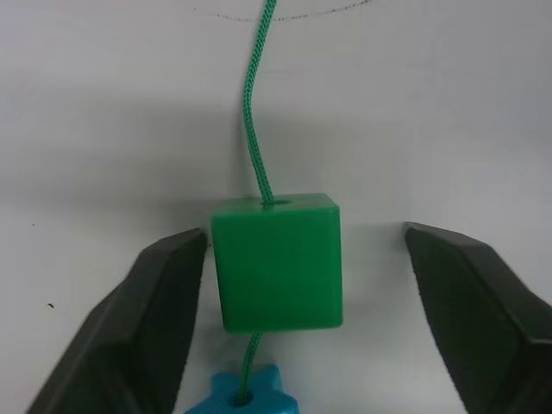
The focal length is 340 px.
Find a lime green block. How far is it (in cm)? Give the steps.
Position in the image: (277, 252)
Edges: (274, 206), (282, 330)
Size in pixels = √((282 − 274)² + (330 − 206)²) = 124 px
Real size ≈ 3.1 cm
Depth = focal length × real size / size in pixels = 340 × 3.1 / 124 = 8.5 cm
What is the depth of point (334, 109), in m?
0.096
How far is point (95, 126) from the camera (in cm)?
9.6
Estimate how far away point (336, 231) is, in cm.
8.0
